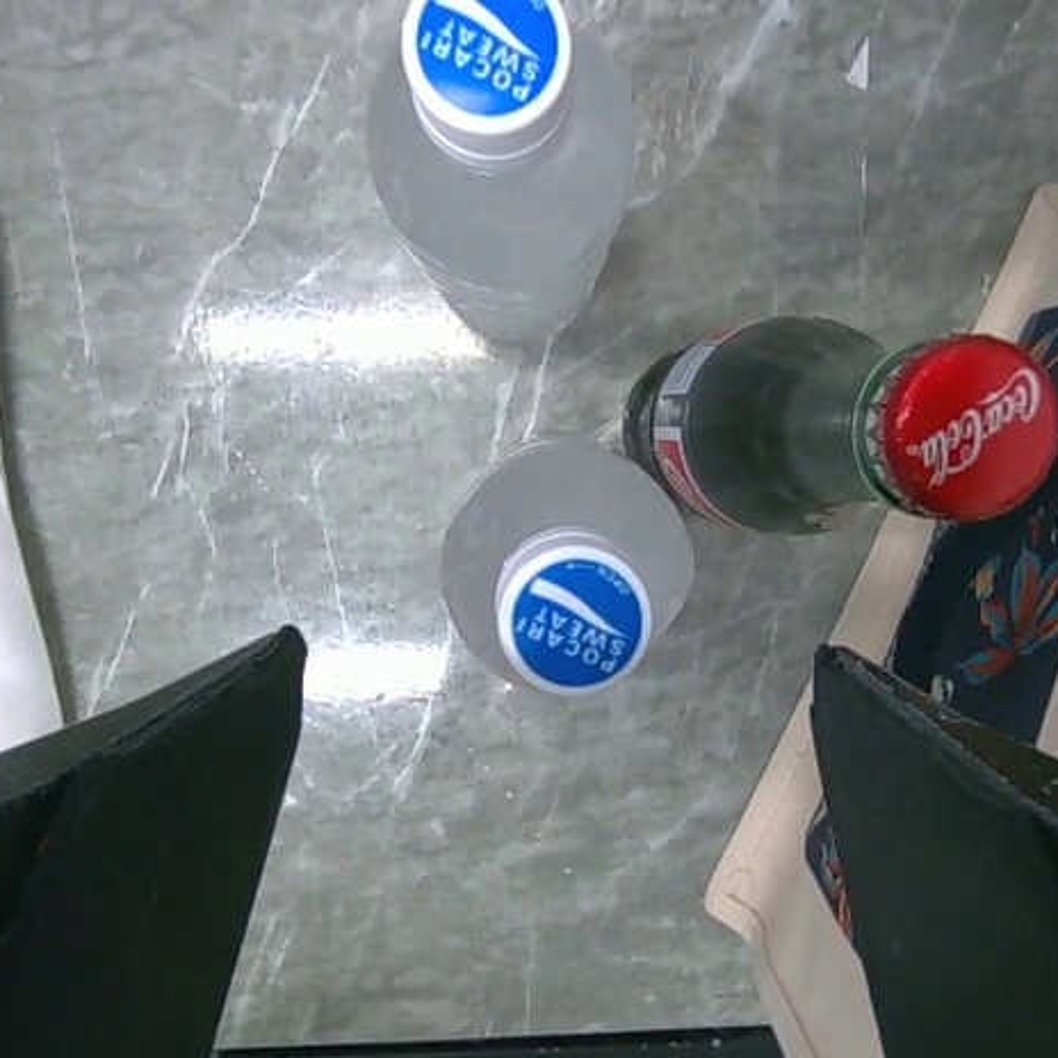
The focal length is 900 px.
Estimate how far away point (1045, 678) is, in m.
0.236
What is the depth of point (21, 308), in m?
0.350
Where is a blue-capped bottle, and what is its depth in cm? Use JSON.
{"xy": [500, 115], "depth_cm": 15.5}
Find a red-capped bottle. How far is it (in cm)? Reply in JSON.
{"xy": [774, 422], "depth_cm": 18.0}
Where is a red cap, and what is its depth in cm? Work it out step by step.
Position in the image: (972, 411)
Edge pixels: (971, 336), (971, 518)
Apparent size = 518 - 336 = 182 px
Physical size ≈ 2.7 cm
Distance from the camera = focal length × physical size / apparent size = 900 × 2.7 / 182 = 13.4 cm
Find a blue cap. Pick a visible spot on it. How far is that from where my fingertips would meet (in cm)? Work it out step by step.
Where the fingertips would meet: pixel (556, 659), depth ≈ 14.9 cm
Blue cap: pixel (486, 62), depth ≈ 15.3 cm
Ahead = object depth - fingertip depth = 15.3 - 14.9 = 0.4 cm
Right of the fingertips ≈ -1.2 cm
Down from the fingertips ≈ -10.2 cm
Total distance = √(ahead² + right² + down²) = √(0.4² + (-1.2)² + (-10.2)²) = 10.3 cm
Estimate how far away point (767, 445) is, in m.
0.183
